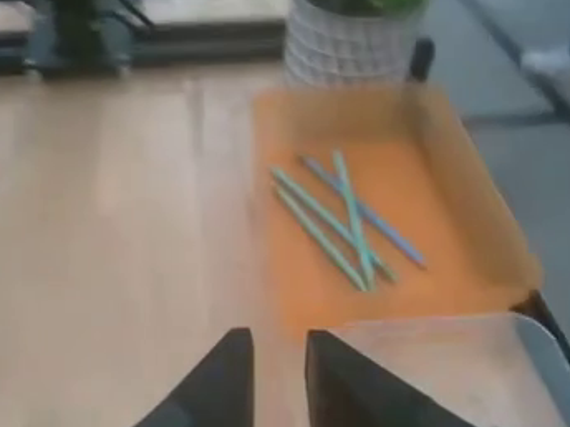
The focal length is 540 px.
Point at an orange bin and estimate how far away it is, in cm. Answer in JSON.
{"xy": [420, 179], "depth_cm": 55.1}
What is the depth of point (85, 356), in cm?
41.8
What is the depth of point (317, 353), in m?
0.10
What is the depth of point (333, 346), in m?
0.10
